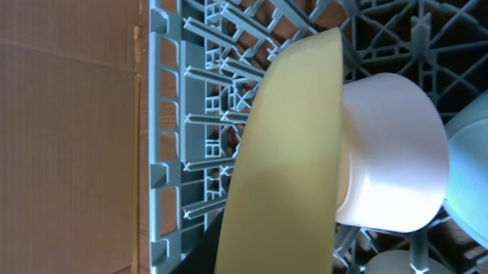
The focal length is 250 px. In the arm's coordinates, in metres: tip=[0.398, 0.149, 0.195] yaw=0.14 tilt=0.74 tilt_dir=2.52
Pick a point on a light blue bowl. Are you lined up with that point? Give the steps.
Light blue bowl: pixel (467, 129)
Going straight down, the gripper lands at: (346, 175)
Gap right in the picture ≈ 0.083 m
Gap up in the picture ≈ 0.042 m
Picture right, in the arm's axes = (cos(yaw), sin(yaw)) = (cos(0.14), sin(0.14)) = (0.990, 0.140)
Picture up, in the arm's axes = (-sin(yaw), cos(yaw)) = (-0.140, 0.990)
Move = gap right × picture right + gap up × picture up = 0.083 × (0.990, 0.140) + 0.042 × (-0.140, 0.990) = (0.076, 0.053) m
New position = tip + move = (0.398, 0.149) + (0.076, 0.053) = (0.474, 0.202) m
Distance to move = √(0.076² + 0.053²) = 0.093 m
Lined up (within 0.02 m)? 0.093 ≥ 0.02, so no
